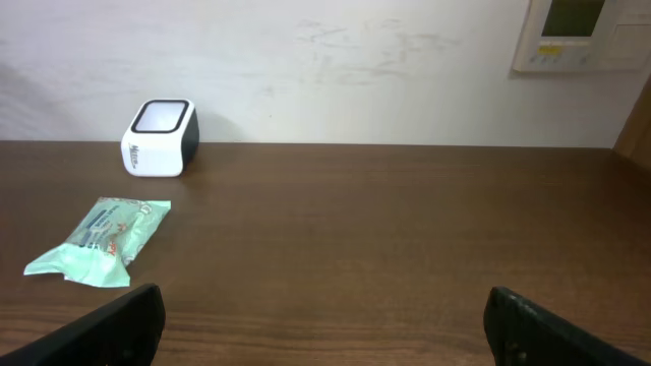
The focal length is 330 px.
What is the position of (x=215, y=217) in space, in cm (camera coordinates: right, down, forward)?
(-13.7, 4.5, 42.2)

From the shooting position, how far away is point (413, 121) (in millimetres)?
617

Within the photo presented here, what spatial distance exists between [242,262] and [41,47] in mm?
535

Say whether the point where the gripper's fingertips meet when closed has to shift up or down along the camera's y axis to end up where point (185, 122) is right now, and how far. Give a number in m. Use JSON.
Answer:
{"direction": "up", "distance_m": 0.127}

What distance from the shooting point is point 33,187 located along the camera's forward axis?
1.569ft

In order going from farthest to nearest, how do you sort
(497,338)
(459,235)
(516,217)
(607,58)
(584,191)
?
1. (607,58)
2. (584,191)
3. (516,217)
4. (459,235)
5. (497,338)

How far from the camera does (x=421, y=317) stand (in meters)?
0.29

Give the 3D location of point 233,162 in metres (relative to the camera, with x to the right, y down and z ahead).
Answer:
(-0.151, -0.033, 0.559)

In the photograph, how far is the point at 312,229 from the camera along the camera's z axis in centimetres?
40.1

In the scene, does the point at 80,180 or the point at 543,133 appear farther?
the point at 543,133

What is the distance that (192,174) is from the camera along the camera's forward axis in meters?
0.52

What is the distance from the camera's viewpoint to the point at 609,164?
58.7 cm

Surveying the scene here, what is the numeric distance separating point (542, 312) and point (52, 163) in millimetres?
689

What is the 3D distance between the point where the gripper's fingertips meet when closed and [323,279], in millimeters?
244

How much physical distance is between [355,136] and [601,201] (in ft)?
1.29

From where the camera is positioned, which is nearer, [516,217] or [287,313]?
[287,313]

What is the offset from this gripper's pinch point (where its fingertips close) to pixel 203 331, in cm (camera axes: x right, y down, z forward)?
(-9.9, 9.1, 18.1)

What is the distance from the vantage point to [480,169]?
21.82 inches

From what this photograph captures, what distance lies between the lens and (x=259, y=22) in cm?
53.2

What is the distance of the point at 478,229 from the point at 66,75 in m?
0.71

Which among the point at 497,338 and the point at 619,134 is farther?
the point at 619,134

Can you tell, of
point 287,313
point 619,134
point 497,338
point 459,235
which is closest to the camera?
point 497,338

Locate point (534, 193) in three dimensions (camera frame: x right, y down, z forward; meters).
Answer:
(0.315, 0.018, 0.487)

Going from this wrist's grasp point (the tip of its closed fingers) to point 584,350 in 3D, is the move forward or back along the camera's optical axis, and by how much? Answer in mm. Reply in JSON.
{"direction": "back", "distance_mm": 34}

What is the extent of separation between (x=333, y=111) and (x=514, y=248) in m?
0.37

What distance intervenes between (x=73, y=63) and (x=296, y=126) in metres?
0.40

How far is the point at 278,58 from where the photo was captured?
1.838 feet
